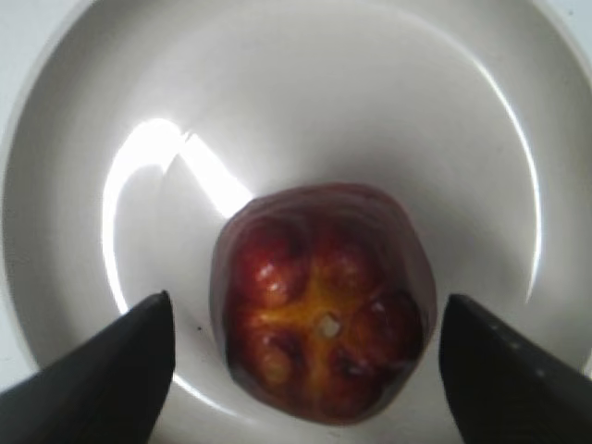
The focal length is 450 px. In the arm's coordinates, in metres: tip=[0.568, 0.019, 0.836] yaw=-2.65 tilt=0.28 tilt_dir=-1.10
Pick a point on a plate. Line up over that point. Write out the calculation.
Plate: at (149, 158)
Spot straight below the gripper: (304, 326)
Error right in the picture ~ -0.058 m
Error up in the picture ~ 0.044 m
Picture right, in the arm's axes = (cos(yaw), sin(yaw)) = (cos(-2.65), sin(-2.65)) = (-0.882, -0.472)
Picture up, in the arm's axes = (-sin(yaw), cos(yaw)) = (0.472, -0.882)
Move = error right * picture right + error up * picture up = -0.058 * (-0.882, -0.472) + 0.044 * (0.472, -0.882) = (0.072, -0.011) m
Goal = tip + move = (0.568, 0.019) + (0.072, -0.011) = (0.640, 0.008) m
Distance to move = sqrt(0.072**2 + (-0.011)**2) = 0.073 m
Lined up before moving (within 0.02 m)? 0.073 >= 0.02, so no
